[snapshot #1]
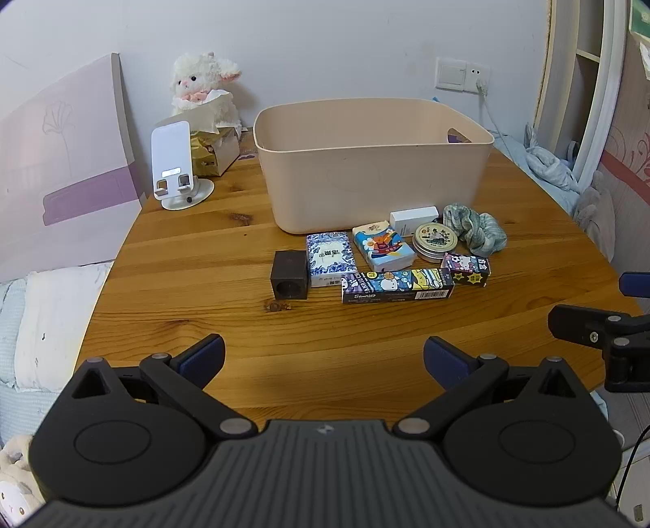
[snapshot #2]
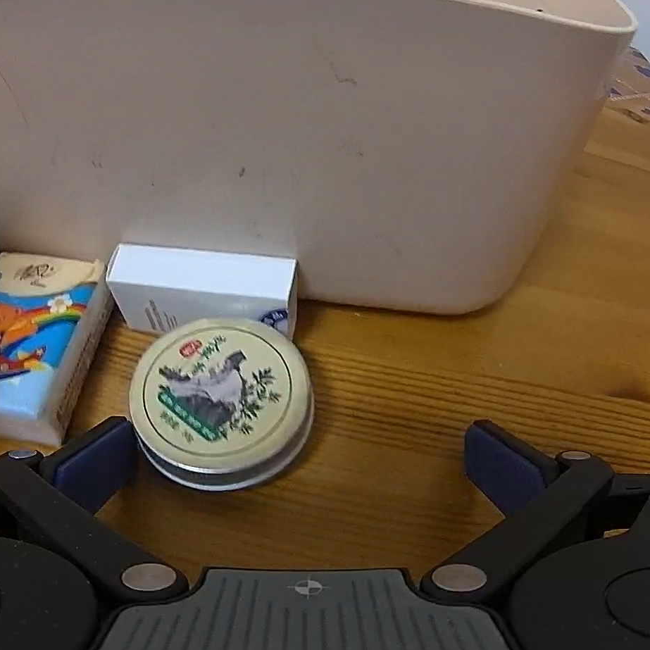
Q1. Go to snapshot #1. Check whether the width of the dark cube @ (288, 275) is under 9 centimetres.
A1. yes

